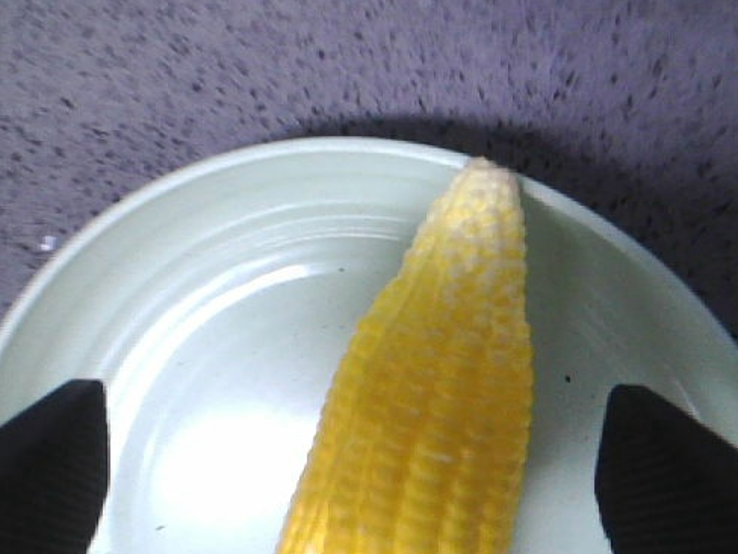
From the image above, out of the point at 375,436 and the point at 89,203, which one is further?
the point at 89,203

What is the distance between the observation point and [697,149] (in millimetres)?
172

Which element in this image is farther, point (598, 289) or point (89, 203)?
point (89, 203)

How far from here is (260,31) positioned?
0.192 m

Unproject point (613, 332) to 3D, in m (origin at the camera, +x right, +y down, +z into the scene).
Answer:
(0.052, 0.012, 0.161)

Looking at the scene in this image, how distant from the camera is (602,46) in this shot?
0.573 feet

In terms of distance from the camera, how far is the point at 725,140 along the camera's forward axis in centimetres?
17.1

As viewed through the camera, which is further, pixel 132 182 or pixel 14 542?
pixel 132 182

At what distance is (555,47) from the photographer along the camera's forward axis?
0.176 m

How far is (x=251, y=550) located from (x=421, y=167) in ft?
0.348

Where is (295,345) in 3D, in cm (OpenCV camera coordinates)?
(-1.8, 1.7, 18.5)

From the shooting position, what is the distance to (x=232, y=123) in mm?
194

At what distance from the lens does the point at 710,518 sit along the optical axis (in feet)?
0.300

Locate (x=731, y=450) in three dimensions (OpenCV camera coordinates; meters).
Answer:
(0.047, 0.022, 0.099)

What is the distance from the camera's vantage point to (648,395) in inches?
4.54

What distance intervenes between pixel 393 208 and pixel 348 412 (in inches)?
1.85

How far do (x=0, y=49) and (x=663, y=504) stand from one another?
20.2 cm

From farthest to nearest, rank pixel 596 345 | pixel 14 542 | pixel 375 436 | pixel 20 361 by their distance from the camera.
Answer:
pixel 20 361, pixel 596 345, pixel 375 436, pixel 14 542

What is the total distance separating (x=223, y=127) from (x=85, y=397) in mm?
103

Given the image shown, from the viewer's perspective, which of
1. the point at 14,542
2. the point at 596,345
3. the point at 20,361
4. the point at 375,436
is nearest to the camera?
the point at 14,542

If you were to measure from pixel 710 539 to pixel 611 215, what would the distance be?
3.74 inches

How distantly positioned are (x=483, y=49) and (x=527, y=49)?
0.034ft

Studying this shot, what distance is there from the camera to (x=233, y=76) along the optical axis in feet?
0.636
